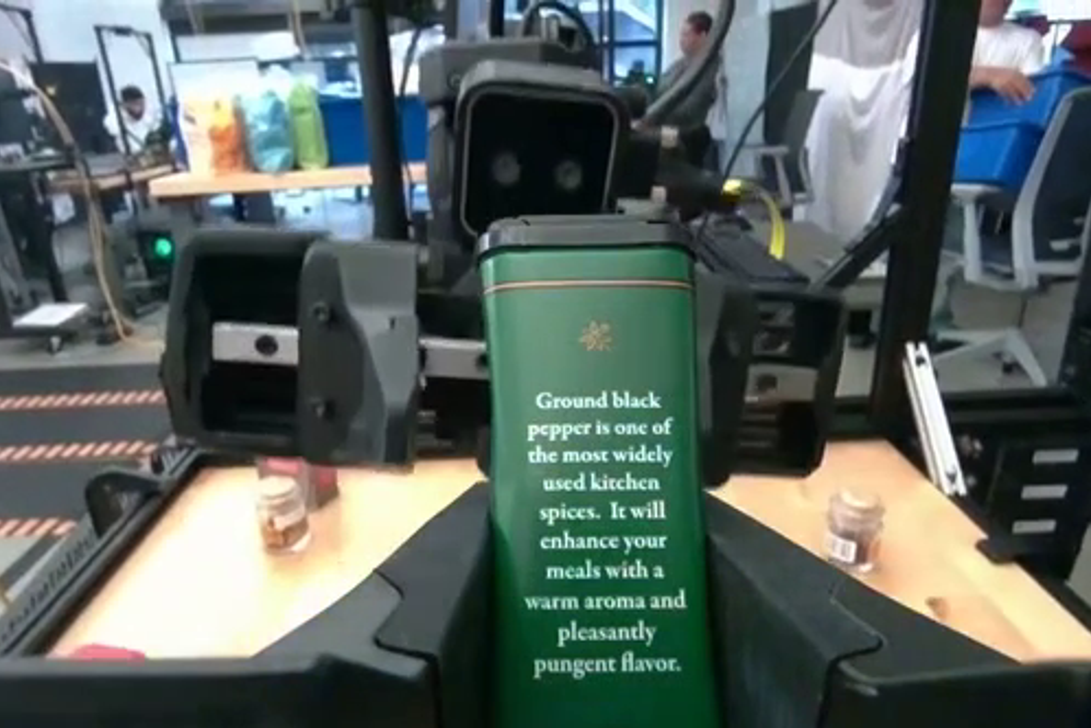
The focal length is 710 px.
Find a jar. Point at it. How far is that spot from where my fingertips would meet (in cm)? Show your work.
Where the fingertips would meet: at (584, 525), depth ≈ 11.0 cm
Jar: at (281, 507), depth ≈ 58.9 cm
Ahead = object depth - fingertip depth = 58.9 - 11.0 = 47.9 cm
Right of the fingertips ≈ -20.7 cm
Down from the fingertips ≈ 6.9 cm
Straight-line distance = √(ahead² + right² + down²) = √(47.9² + (-20.7)² + 6.9²) = 52.6 cm
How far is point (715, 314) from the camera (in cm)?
17.7
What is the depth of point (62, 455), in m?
2.681
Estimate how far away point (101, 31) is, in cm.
386.5
